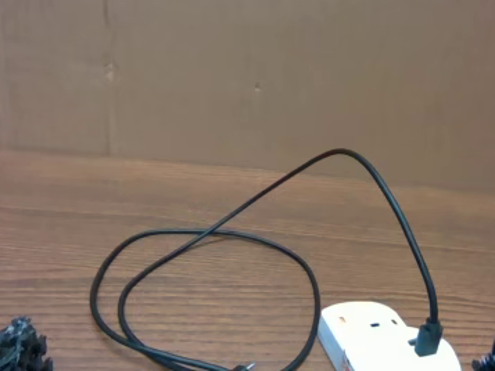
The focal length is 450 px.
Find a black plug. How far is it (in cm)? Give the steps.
Pixel: (430, 330)
Edge pixels: (422, 357), (434, 321)
Size in the image = √((434 - 422)² + (357 - 321)²) = 38 px
Physical size ≈ 2.2 cm
Depth = focal length × physical size / size in the image = 450 × 2.2 / 38 = 26.1 cm
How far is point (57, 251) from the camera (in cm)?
41.3
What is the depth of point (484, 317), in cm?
39.3
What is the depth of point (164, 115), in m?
0.60
